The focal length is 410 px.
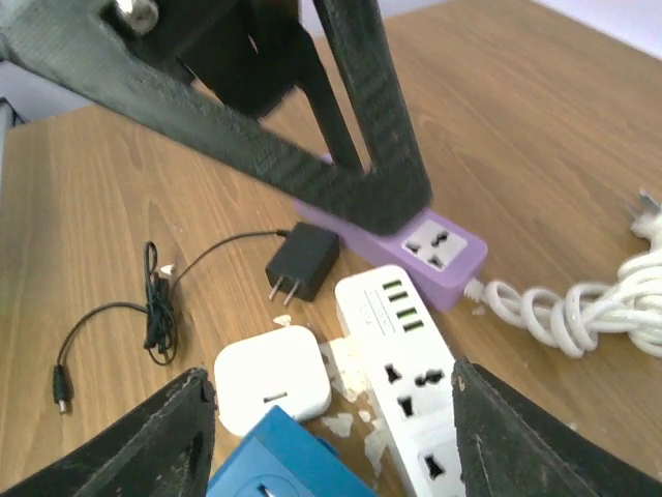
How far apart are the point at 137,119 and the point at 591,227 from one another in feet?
1.112

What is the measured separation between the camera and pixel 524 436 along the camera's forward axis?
6.8 cm

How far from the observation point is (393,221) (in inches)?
3.40

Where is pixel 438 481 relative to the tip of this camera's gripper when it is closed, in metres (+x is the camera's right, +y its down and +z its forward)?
(0.049, 0.076, 0.093)

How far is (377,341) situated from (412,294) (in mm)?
39

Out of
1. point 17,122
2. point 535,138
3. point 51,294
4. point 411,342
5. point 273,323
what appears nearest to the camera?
point 411,342

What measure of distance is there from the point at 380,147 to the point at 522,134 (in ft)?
1.199

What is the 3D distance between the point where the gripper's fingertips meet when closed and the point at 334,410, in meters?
0.159

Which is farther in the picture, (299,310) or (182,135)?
(299,310)

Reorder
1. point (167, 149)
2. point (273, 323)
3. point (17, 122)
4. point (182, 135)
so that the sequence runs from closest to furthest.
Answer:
point (182, 135) < point (273, 323) < point (167, 149) < point (17, 122)

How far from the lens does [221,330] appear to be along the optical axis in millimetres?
280

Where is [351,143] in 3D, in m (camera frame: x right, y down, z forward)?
(0.008, -0.044, 0.169)

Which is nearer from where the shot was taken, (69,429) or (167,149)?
(69,429)

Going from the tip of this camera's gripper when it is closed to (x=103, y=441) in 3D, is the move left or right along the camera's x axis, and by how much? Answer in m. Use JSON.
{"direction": "left", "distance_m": 0.037}

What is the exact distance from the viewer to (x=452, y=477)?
0.189 metres

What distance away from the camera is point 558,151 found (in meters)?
0.370

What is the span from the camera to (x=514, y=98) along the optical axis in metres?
0.425

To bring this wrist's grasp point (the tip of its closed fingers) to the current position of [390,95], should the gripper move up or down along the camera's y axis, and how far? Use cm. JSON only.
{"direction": "up", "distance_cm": 6.3}

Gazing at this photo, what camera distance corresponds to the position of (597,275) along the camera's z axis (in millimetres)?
286

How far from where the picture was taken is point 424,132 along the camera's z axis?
1.315 feet

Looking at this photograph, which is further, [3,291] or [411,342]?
[3,291]

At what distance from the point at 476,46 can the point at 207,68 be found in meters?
0.453

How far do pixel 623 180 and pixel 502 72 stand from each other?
19.2 centimetres

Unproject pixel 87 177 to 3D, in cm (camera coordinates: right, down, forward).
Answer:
(-24.2, -7.2, 39.6)

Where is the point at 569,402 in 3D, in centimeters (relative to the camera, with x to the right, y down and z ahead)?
(13.9, 8.9, 23.5)

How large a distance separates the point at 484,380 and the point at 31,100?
0.626 meters

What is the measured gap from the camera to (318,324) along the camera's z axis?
0.912 feet
